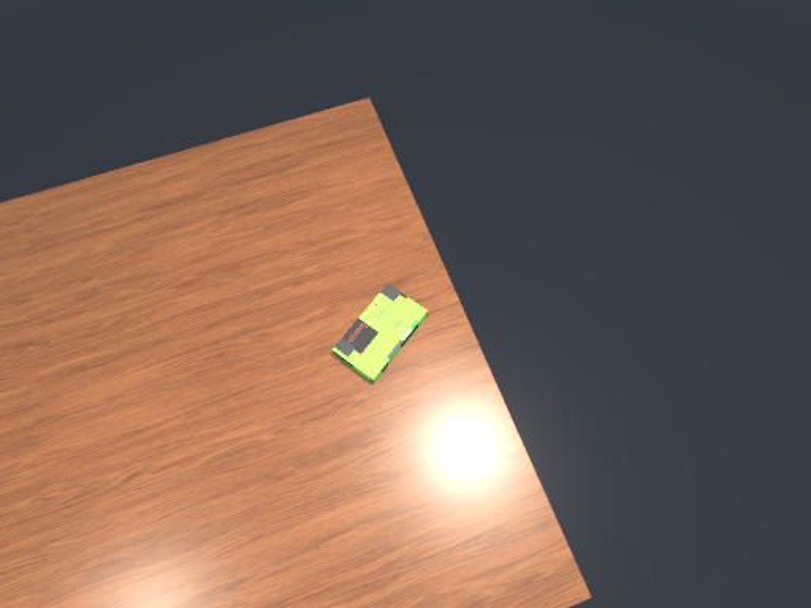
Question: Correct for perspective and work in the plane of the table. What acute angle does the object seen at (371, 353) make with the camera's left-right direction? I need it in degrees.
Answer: 53

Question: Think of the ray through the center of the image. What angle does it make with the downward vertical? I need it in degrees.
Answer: 24

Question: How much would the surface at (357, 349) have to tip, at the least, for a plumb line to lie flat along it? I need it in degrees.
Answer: 90

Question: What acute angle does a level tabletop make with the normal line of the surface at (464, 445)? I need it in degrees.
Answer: 90

